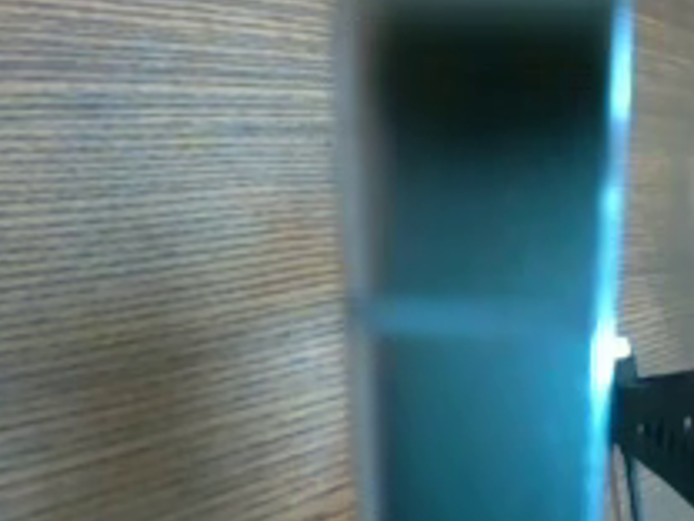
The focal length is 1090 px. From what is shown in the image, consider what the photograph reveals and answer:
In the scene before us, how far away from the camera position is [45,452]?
20.6 cm

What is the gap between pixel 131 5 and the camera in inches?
9.18

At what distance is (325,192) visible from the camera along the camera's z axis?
27.0cm

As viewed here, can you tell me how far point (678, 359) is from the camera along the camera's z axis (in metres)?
0.41

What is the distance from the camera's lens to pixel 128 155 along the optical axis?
0.23 metres

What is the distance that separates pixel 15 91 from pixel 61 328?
4.4 cm

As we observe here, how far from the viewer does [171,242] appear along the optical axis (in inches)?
9.20

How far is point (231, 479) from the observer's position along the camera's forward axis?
23.8 cm

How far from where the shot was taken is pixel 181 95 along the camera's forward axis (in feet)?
0.79

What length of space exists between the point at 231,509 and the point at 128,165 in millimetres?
75

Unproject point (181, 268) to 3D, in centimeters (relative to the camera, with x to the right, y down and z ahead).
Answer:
(-3.4, 0.2, 23.5)

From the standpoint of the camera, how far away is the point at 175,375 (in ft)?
0.76

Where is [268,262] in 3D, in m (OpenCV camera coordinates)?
(-0.017, 0.001, 0.253)

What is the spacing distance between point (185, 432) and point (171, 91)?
0.235 feet

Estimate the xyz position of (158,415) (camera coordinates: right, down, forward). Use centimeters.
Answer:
(-3.7, 3.2, 22.5)
